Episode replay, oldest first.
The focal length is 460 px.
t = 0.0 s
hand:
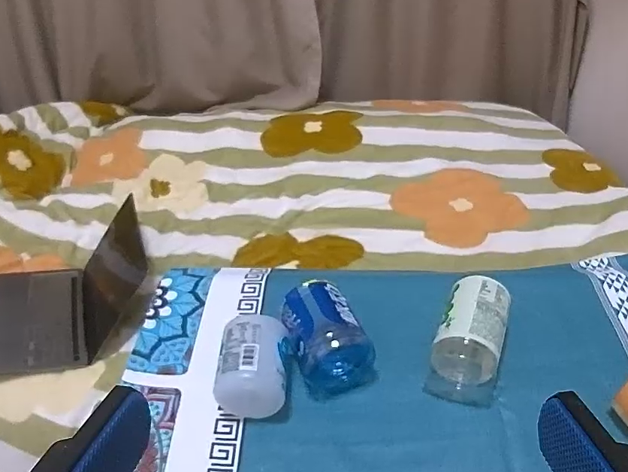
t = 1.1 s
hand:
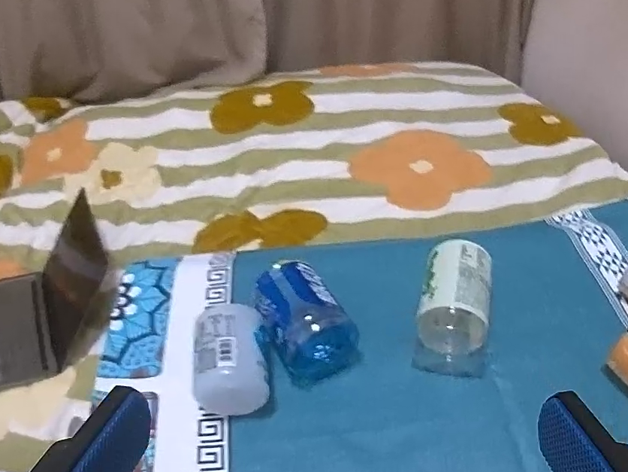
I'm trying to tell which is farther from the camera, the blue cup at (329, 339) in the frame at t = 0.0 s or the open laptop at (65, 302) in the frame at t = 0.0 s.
The open laptop sits farther back.
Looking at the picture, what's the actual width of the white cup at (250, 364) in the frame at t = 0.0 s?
It's about 5.7 cm across.
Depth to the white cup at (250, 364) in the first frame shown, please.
About 36.2 cm from the camera.
